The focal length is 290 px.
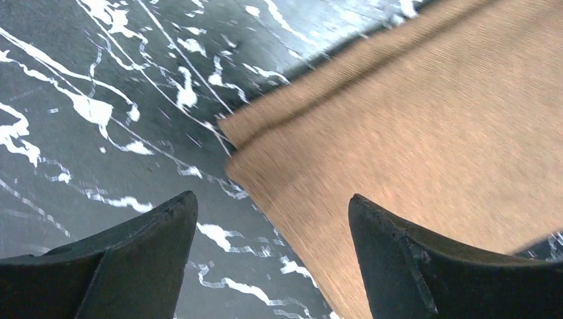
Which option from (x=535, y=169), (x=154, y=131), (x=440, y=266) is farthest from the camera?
(x=535, y=169)

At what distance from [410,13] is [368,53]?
3.2 cm

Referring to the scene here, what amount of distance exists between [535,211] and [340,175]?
18.5cm

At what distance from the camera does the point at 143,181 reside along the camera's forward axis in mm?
172

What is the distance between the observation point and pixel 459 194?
0.224 metres

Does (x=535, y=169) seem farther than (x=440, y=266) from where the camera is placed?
Yes

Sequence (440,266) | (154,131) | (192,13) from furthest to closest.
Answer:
(154,131) → (192,13) → (440,266)

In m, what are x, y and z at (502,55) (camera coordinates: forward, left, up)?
(0.171, -0.137, 0.064)

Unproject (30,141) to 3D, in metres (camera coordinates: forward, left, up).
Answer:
(0.149, 0.129, 0.011)

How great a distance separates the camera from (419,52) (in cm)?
16.4

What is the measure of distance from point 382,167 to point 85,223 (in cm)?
19.5

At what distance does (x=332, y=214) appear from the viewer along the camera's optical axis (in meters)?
0.207

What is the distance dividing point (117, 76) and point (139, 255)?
0.328ft

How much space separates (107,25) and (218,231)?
0.137 metres

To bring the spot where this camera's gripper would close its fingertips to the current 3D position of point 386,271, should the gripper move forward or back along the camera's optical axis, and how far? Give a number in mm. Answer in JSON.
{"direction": "back", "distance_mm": 51}

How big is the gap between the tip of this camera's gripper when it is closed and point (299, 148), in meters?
0.038

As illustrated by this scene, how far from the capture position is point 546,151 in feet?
0.699

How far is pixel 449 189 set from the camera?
22.0cm

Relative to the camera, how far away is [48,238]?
0.176 meters

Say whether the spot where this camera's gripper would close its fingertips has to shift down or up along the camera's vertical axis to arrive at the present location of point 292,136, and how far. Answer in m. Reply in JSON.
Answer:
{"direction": "up", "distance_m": 0.033}

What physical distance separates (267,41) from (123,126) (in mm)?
90

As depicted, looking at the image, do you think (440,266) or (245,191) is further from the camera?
(245,191)

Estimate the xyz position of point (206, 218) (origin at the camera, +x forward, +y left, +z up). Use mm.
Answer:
(194, 47, -38)

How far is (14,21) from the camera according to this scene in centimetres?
12.6

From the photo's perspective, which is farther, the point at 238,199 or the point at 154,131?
the point at 238,199

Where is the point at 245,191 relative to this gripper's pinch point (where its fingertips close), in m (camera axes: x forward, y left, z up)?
(0.042, 0.018, -0.002)

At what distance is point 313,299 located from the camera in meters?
0.258
